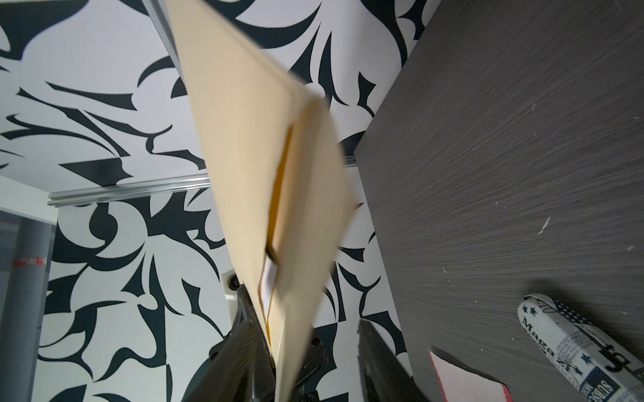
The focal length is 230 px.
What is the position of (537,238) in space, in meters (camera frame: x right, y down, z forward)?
(0.260, 0.037, 0.256)

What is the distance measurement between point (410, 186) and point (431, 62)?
0.692 feet

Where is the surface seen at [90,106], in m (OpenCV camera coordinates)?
(-0.419, -0.173, 0.429)

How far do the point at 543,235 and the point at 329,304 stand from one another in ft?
1.725

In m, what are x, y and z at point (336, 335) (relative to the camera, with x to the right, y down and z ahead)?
(0.076, 0.354, 0.645)

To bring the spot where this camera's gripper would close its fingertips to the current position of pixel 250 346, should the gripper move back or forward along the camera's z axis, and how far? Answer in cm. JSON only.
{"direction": "back", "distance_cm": 2.1}

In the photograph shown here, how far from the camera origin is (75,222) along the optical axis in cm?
68.6

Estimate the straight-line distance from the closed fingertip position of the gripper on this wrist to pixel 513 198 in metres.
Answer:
0.314

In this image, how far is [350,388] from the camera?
0.608 meters

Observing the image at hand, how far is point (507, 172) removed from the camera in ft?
0.913

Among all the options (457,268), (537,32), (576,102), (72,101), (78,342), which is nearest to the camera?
(576,102)

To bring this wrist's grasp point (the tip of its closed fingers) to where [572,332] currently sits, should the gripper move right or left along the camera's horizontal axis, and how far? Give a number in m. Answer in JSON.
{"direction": "right", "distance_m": 0.250}

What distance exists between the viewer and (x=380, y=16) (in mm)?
375

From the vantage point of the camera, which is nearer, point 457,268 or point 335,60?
point 457,268

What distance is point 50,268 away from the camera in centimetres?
64.3

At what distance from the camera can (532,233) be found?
261 millimetres

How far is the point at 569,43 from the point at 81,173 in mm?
956

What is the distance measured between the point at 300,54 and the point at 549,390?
1.871 feet

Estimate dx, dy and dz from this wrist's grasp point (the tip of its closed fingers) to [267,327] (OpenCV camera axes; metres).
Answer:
(-0.026, 0.018, 0.038)

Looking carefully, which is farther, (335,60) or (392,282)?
(392,282)

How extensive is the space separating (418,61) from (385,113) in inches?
5.38

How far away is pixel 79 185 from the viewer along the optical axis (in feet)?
2.173

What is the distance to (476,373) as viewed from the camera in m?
0.369

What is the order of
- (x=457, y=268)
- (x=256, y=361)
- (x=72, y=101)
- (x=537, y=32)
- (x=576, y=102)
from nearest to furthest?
1. (x=256, y=361)
2. (x=576, y=102)
3. (x=537, y=32)
4. (x=457, y=268)
5. (x=72, y=101)

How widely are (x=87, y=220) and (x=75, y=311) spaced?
24.3 cm

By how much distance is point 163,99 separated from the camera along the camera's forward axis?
0.444m
